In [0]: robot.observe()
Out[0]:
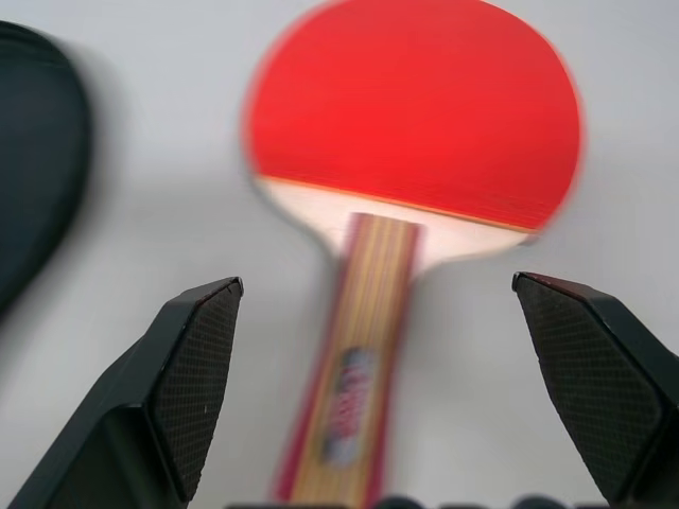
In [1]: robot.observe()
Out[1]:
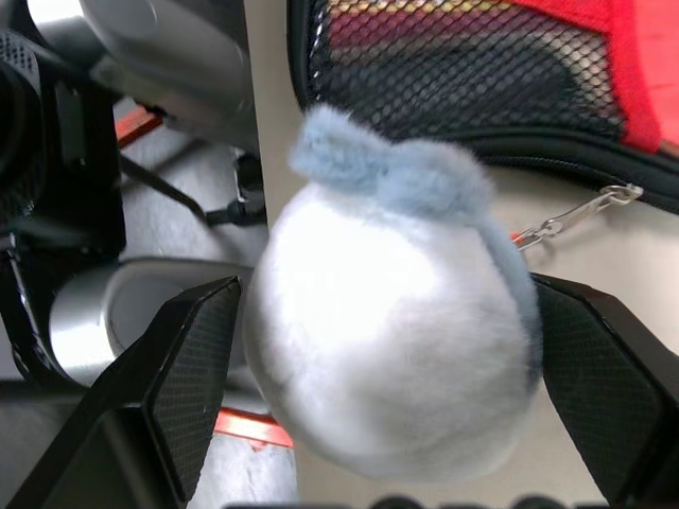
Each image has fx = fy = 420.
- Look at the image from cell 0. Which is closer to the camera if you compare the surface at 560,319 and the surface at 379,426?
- The surface at 560,319, it seems.
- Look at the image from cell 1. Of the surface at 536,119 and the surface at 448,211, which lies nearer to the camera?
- The surface at 448,211 is nearer.
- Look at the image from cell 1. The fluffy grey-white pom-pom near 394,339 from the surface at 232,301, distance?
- 1.6 inches or so.
